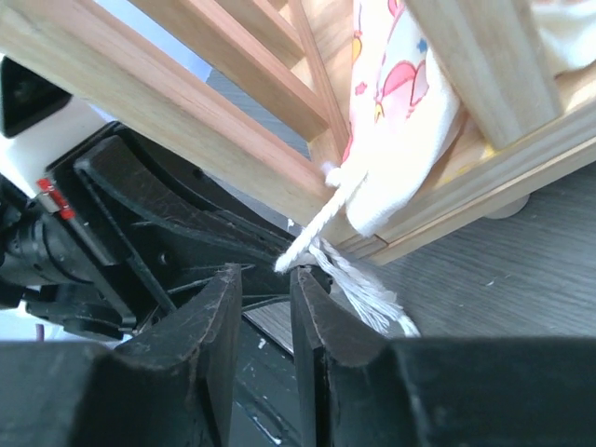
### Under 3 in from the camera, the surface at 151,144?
no

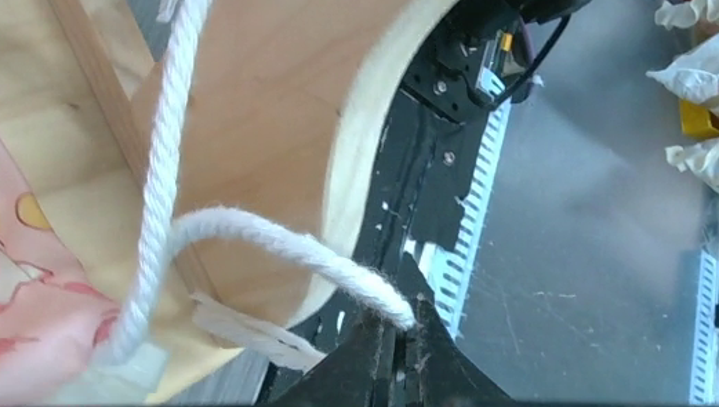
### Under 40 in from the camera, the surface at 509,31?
yes

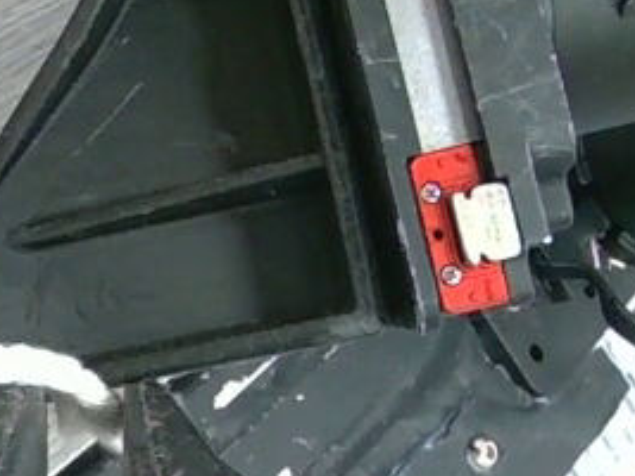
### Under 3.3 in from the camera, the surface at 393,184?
no

